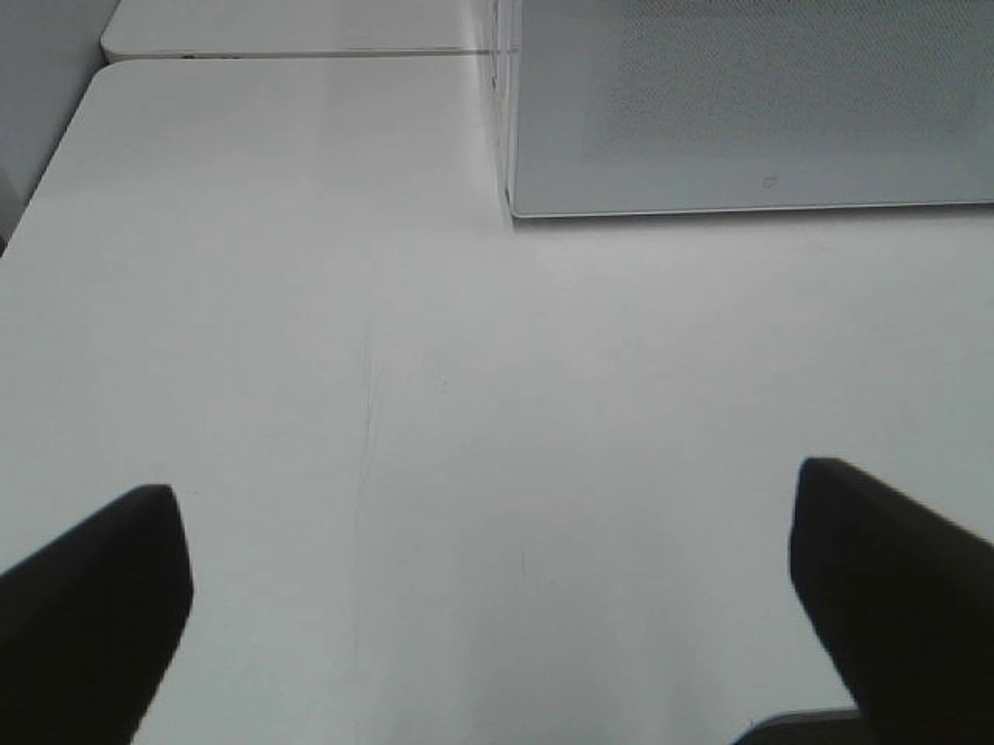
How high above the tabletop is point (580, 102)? 10.2 cm
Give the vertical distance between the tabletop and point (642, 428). 0.0 cm
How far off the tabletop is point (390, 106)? 0.0 cm
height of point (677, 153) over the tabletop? 6.2 cm
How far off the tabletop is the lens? 35.9 cm
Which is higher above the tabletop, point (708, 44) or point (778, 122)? point (708, 44)
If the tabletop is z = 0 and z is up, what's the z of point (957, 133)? 7.0 cm
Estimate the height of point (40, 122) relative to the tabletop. 2.2 cm
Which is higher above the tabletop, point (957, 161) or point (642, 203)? point (957, 161)
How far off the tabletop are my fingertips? 24.6 cm
